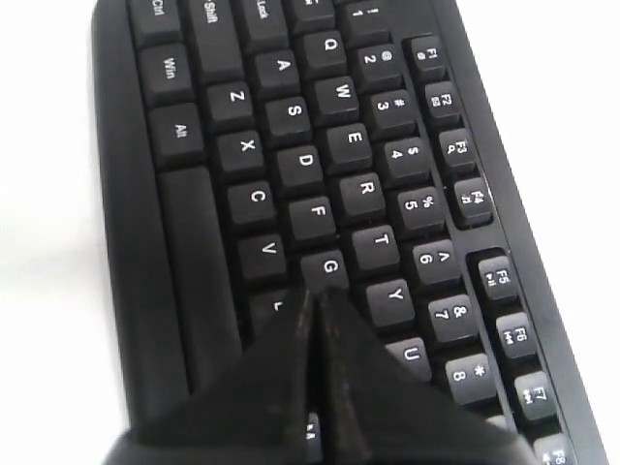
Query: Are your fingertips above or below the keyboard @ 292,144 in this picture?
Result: Below
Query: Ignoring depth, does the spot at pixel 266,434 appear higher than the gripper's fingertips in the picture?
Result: No
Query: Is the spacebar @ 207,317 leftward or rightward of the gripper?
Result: Left
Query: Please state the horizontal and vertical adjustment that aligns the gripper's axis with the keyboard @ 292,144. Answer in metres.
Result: Left: 0.007 m, then up: 0.037 m
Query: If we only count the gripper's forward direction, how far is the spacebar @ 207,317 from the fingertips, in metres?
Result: 0.030 m
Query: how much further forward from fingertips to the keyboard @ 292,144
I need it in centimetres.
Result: 6.6 cm
